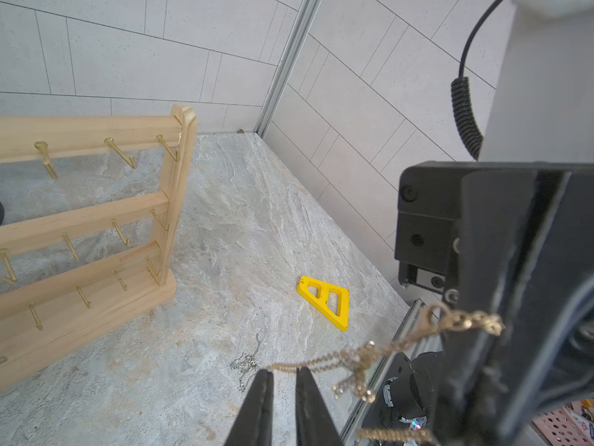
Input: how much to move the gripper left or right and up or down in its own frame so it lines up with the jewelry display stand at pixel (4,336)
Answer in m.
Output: The gripper should go 0.31 m to the left and 0.13 m down.
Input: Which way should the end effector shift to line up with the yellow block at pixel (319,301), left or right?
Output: right
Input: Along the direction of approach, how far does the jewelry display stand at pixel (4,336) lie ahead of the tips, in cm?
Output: That'd be 13 cm.
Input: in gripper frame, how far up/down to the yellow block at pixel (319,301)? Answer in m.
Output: The up/down move of the end effector in its own frame that lines it up with the yellow block at pixel (319,301) is 0.26 m down.
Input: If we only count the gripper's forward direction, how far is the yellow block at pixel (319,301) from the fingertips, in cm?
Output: 34 cm ahead.
